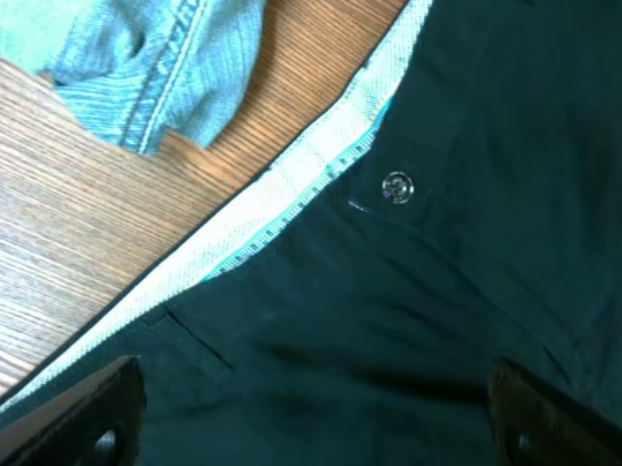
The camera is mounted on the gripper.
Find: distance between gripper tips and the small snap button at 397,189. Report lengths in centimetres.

14.0

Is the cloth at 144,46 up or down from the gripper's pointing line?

up

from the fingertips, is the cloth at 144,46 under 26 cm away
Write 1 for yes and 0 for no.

1

